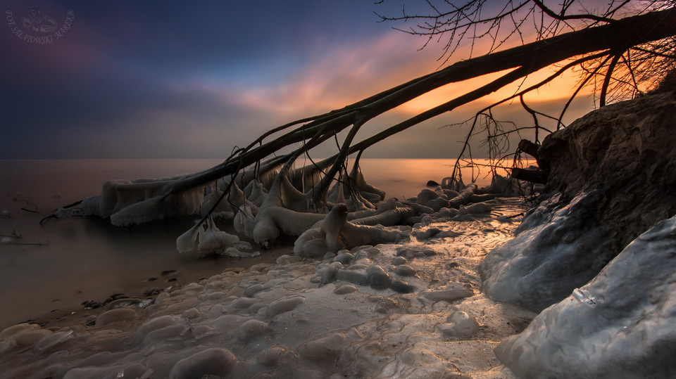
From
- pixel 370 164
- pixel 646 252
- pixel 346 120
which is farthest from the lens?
pixel 370 164

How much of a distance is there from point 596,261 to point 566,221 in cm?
23

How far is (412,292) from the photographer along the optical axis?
5.32ft

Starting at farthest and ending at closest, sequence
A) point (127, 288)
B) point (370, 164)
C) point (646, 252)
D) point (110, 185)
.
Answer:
point (370, 164)
point (110, 185)
point (127, 288)
point (646, 252)

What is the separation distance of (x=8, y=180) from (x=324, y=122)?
1381 cm

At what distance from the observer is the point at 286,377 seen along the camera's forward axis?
3.21 feet

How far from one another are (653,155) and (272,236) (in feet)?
10.5

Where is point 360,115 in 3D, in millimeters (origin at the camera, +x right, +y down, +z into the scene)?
(280, -935, 3609)

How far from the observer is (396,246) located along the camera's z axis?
2.64m

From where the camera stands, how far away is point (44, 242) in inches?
142

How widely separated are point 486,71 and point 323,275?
3.34 meters

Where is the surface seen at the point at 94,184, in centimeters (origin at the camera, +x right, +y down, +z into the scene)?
(-855, -17, 1001)

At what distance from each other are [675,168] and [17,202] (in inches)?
383

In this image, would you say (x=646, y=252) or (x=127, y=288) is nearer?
(x=646, y=252)

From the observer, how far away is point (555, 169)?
2.12m

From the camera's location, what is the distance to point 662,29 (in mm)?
3188

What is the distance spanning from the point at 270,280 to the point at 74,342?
102cm

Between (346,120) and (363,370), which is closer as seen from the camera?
(363,370)

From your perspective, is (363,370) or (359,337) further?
(359,337)

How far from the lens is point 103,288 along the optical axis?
7.43 feet

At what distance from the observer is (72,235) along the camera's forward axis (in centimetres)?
411

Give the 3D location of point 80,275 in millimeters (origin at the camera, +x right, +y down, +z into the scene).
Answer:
(-2310, 771, 2562)

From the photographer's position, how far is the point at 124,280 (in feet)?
7.99
